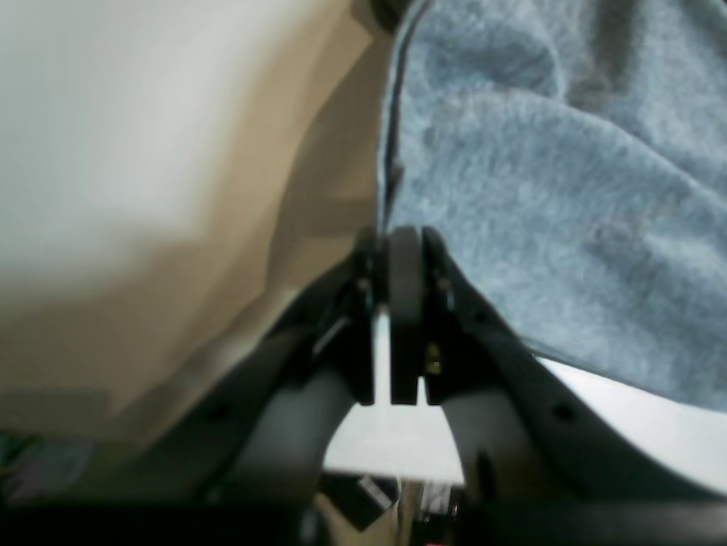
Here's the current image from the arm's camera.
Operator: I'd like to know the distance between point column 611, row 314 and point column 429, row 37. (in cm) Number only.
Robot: 12.3
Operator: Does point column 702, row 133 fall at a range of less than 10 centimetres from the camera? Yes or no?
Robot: No.
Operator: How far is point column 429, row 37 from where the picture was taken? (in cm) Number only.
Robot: 13.7
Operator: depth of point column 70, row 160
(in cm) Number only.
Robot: 14.5
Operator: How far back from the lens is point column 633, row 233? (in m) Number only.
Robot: 0.156
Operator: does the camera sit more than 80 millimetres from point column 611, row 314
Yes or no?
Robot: Yes.
